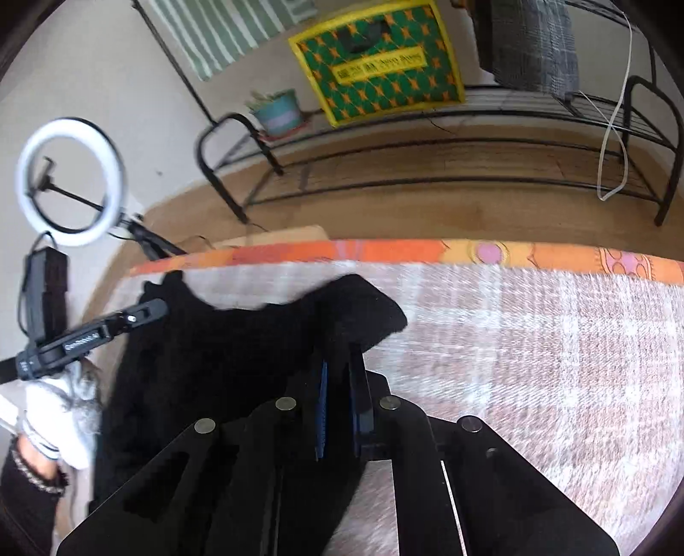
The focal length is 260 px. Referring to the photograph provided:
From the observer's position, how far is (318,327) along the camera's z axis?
0.152 meters

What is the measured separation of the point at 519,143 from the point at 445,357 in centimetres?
88.5

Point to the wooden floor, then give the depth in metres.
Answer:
[428, 210], 0.624 metres

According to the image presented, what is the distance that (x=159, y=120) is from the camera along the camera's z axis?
3.469 ft

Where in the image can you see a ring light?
[70,181]

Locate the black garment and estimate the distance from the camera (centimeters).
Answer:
(214,350), 17.5 centimeters

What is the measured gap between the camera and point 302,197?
86.5 centimetres

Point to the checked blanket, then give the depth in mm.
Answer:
[535,350], 96 mm

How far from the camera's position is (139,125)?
3.533ft

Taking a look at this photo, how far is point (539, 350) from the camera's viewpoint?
9.5 centimetres

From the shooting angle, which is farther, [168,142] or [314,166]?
[168,142]

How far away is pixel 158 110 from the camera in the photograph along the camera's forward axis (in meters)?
0.998

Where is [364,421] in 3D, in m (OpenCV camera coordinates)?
(0.008, 0.041, 0.072)

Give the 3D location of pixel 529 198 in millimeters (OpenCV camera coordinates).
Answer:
(499, -227, 513)

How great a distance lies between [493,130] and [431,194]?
41.3cm

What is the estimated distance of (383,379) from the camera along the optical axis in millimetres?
92

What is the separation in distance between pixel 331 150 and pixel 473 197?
0.617 meters

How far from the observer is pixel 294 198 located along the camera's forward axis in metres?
0.881

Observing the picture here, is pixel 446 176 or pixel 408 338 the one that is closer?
pixel 408 338

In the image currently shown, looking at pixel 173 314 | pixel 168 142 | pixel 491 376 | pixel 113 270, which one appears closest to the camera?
pixel 491 376
